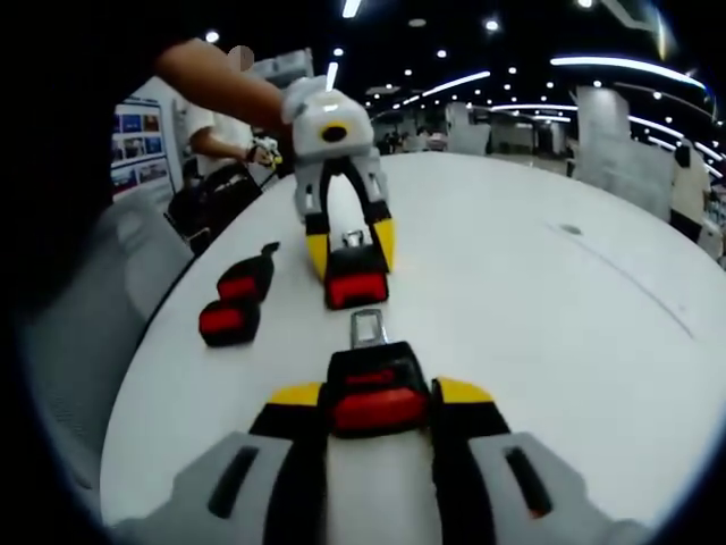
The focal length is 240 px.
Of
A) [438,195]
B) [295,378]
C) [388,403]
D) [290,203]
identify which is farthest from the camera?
[290,203]

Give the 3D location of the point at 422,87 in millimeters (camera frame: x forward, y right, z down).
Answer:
(4642, 1321, -4885)

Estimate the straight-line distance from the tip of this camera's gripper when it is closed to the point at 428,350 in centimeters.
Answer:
4.2

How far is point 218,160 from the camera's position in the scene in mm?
876

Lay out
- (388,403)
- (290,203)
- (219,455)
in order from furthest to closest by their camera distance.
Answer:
(290,203)
(388,403)
(219,455)

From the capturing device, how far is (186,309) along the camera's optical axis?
8.95 inches

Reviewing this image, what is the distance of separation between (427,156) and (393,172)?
60.5 cm

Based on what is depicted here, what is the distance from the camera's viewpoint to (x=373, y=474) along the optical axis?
0.085 m

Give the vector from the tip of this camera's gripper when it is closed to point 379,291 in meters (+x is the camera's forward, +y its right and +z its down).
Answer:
(0.060, 0.002, -0.051)

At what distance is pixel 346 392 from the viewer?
10.0 centimetres

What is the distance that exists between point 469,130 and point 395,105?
5096mm

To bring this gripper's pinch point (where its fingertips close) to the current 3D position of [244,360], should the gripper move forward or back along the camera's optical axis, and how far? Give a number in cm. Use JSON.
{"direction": "forward", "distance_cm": 3.1}

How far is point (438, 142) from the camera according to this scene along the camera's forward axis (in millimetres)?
4717

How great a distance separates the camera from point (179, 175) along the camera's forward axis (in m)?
1.575

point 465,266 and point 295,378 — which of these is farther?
point 465,266

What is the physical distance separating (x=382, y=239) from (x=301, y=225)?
239 millimetres

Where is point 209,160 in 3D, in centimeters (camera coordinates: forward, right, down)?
(86.0, -78.7, -56.6)

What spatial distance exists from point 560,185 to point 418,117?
5.972 metres

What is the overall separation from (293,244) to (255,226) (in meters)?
0.197

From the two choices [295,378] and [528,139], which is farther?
[528,139]

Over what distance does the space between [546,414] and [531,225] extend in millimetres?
289

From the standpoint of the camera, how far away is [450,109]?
474.7cm

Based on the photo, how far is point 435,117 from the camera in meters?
4.979

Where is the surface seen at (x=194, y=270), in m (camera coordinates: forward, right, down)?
(0.322, -0.297, -0.011)

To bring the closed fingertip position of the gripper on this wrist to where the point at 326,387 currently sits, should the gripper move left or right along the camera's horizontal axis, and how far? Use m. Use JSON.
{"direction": "left", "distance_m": 0.026}

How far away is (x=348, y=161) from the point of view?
21.6 cm

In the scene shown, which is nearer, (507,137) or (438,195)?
(438,195)
